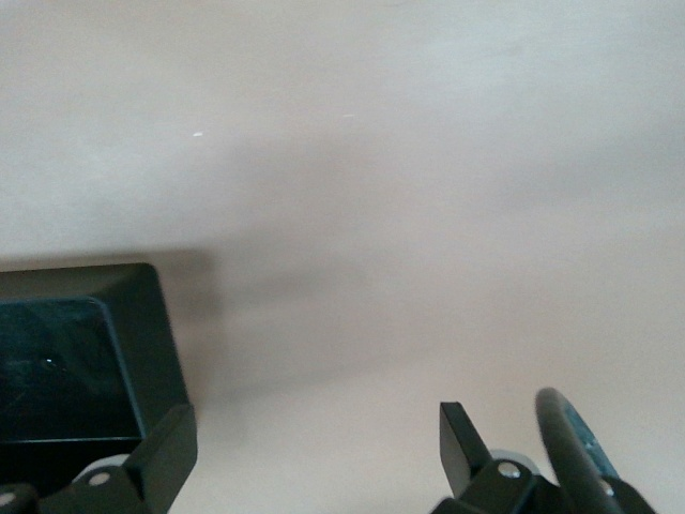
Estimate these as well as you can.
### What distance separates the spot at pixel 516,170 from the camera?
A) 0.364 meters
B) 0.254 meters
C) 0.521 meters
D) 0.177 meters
A) 0.364 meters

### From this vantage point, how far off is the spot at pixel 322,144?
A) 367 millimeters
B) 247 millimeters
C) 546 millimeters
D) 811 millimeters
A) 367 millimeters

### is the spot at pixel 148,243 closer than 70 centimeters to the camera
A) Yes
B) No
A) Yes

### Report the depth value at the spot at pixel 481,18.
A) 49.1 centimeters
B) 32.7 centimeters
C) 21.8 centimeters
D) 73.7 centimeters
B) 32.7 centimeters

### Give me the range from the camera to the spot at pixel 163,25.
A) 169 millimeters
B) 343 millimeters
B) 343 millimeters

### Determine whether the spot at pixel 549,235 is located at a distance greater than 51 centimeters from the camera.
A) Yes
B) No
B) No

